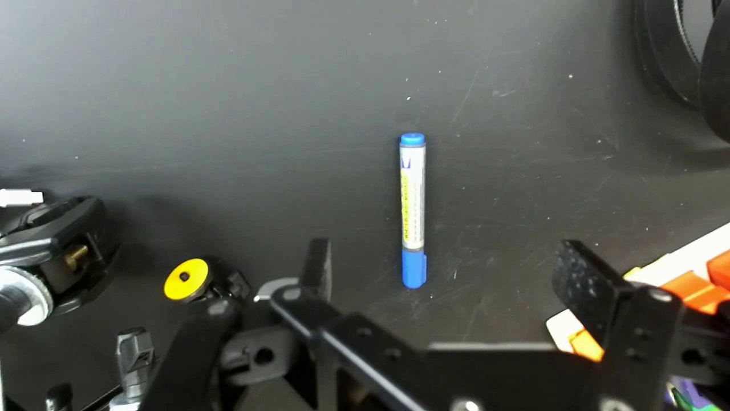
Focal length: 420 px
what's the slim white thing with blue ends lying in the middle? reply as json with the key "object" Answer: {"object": "marker"}
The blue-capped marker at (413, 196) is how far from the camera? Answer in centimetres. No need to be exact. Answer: 32 cm
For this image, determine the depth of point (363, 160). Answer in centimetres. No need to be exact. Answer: 32 cm
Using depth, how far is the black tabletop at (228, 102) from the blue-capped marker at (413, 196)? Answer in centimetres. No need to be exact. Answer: 15 cm
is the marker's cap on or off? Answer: cap on
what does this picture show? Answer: a blue and white marker lying on a scuffed black surface, with a black gripper at the bottom and some other equipment and colourful items around the edges.
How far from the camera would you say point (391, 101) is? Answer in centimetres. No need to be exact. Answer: 30 cm
